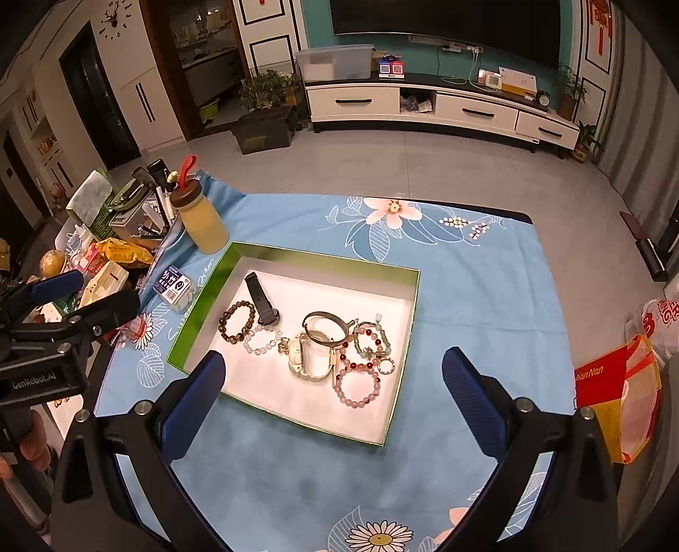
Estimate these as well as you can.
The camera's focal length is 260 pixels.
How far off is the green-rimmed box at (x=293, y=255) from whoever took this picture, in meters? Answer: Approximately 0.352 meters.
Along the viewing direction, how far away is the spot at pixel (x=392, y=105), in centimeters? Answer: 139.4 centimeters, roughly.
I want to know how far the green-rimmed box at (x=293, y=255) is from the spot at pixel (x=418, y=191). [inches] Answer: approx 42.0 inches
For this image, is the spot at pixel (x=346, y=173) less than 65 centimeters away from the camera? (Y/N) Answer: N
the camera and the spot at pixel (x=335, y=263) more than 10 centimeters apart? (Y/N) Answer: Y
